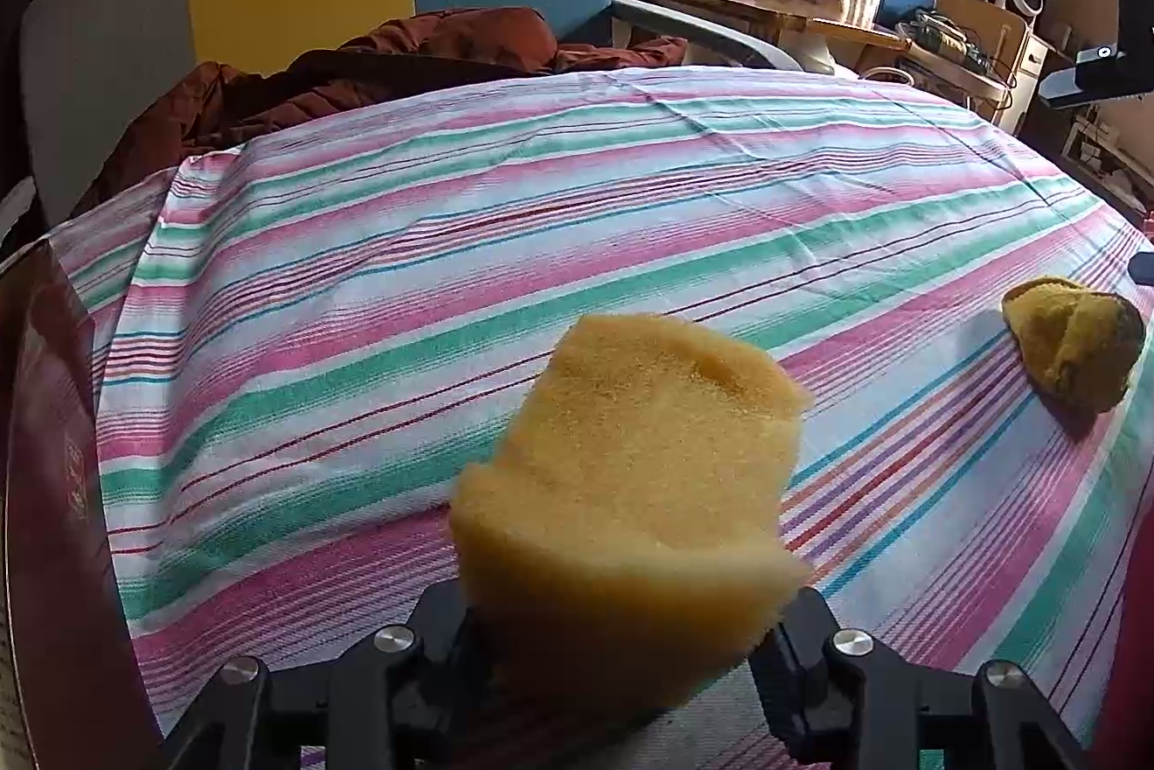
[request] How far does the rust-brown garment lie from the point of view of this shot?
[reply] Close to 37.2 centimetres.
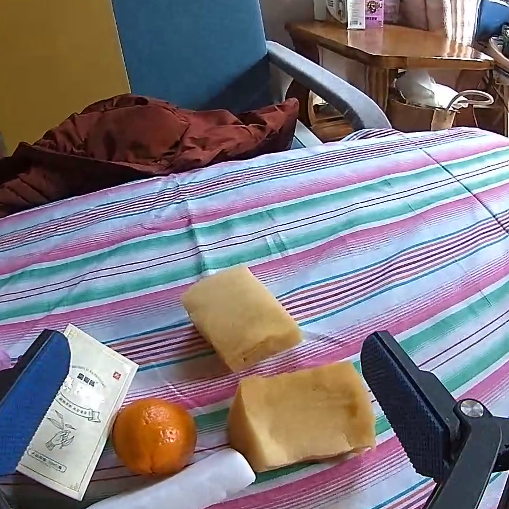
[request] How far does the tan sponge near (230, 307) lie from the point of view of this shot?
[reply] Close to 23.2 centimetres.
